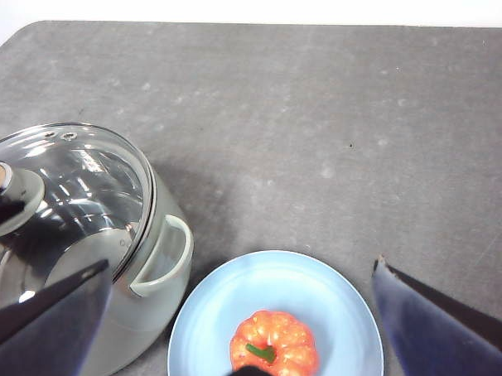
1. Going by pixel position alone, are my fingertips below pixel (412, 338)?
No.
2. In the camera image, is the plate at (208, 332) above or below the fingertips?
Below.
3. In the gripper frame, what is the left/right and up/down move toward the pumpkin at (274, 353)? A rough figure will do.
Right 3 cm / down 16 cm.
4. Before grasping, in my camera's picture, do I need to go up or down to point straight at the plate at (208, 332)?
Down.
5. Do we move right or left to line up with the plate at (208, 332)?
Left.
